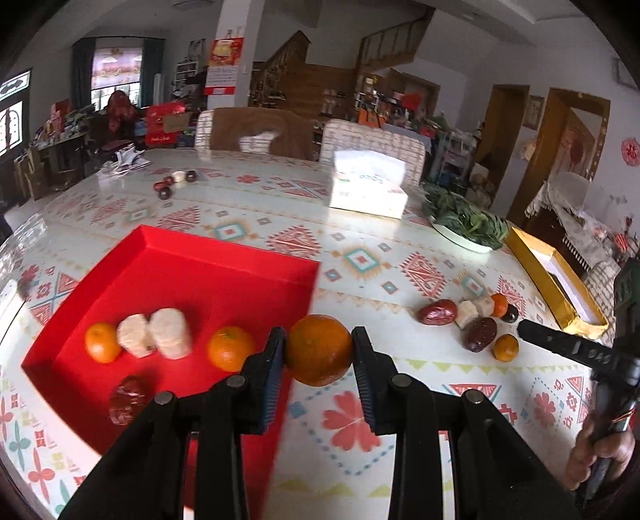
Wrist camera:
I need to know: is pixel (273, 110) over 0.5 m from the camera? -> yes
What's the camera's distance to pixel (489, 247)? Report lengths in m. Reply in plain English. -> The camera sees pixel (489, 247) at a depth of 0.389 m.
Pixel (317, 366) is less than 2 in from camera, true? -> no
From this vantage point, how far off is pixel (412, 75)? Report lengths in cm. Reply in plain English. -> Seen from the camera, pixel (412, 75) lies at a depth of 319.9 cm.
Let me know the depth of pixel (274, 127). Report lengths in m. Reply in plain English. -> From the lens, pixel (274, 127) is about 0.778 m away.
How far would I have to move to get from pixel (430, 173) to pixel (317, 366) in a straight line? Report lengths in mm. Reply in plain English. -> The vector from pixel (430, 173) to pixel (317, 366) has a length of 4164 mm.
